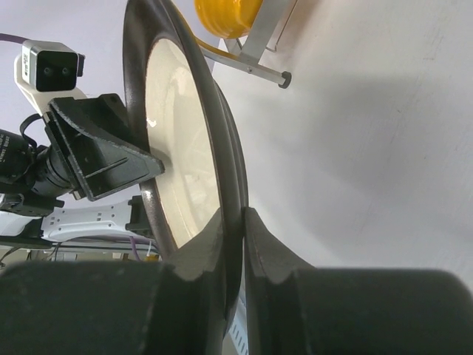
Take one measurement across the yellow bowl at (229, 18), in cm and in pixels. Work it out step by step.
True size ≈ 7.0 cm
Edge pixels: (199, 19), (254, 19)
Size in pixels = 254 − 199 = 55 px
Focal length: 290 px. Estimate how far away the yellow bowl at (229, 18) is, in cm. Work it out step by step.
Depth = focal length × true size ÷ size in pixels = 290 × 7.0 ÷ 55 = 36.9 cm
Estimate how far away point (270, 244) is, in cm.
9.4
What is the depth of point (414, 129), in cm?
22.6
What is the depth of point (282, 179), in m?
0.386
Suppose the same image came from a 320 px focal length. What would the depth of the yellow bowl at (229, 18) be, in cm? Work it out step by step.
Depth = focal length × true size ÷ size in pixels = 320 × 7.0 ÷ 55 = 40.7 cm
